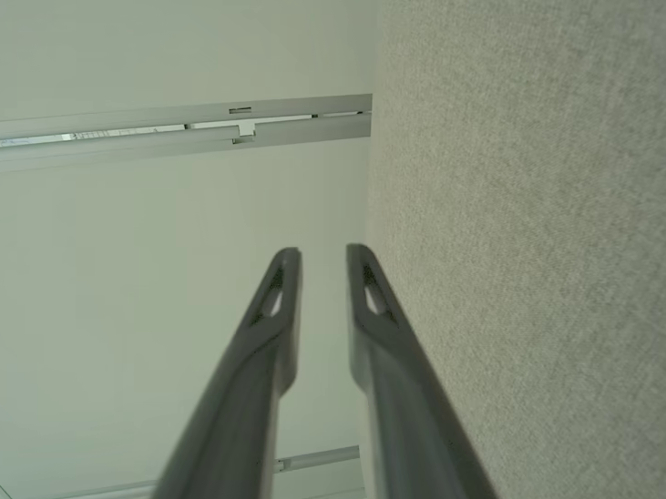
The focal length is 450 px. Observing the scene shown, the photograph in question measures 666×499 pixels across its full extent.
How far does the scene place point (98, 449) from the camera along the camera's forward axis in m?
0.98

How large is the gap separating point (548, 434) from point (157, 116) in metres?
0.63

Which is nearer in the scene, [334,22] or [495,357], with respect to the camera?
[495,357]

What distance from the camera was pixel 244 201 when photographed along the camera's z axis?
759mm

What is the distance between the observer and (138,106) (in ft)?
2.06

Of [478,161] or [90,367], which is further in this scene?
[90,367]

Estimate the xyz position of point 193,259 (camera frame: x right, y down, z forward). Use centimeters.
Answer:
(-24.9, 1.9, 79.3)

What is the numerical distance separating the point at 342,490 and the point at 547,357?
1.28 metres

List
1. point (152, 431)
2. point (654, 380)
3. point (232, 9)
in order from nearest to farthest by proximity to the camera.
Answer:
point (654, 380), point (232, 9), point (152, 431)

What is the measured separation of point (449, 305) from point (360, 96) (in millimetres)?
494

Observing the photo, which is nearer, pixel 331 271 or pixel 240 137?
pixel 240 137

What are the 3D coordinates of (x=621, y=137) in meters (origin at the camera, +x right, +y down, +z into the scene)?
(0.091, -0.036, 0.144)

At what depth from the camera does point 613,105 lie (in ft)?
0.48

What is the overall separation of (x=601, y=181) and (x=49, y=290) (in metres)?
0.84

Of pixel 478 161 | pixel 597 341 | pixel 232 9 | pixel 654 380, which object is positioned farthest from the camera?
pixel 232 9

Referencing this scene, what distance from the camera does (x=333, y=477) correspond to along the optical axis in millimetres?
1307

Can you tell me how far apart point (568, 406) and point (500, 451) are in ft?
0.23

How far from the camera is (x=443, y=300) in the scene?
0.971 feet

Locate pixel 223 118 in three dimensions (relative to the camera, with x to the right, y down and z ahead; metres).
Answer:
(-0.166, -0.199, 0.666)

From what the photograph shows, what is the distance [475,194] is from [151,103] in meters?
0.55

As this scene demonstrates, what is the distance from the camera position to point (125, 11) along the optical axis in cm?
55.8

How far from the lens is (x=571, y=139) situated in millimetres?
165

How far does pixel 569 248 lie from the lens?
0.17 m
